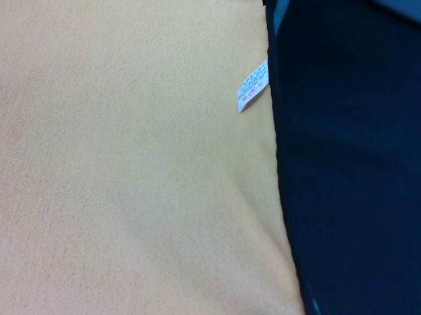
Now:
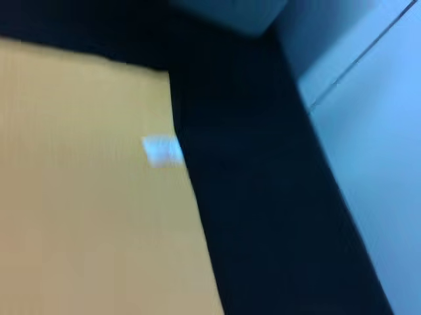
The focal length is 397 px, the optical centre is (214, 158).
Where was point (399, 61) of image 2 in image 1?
out of view
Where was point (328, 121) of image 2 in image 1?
out of view
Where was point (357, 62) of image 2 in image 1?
out of view
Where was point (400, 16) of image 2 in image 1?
out of view
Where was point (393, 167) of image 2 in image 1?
out of view
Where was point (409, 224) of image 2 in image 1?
out of view
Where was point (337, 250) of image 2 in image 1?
out of view
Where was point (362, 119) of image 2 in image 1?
out of view
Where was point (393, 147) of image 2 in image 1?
out of view
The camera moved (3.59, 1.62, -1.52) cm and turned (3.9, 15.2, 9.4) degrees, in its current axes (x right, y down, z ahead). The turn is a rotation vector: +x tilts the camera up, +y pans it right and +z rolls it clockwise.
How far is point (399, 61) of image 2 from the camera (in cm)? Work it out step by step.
In image 1: out of view, so can't triangulate
Depth by eye ≈ 40.8 cm
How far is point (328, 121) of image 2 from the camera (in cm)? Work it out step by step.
In image 1: out of view, so can't triangulate
Depth by eye ≈ 47.7 cm
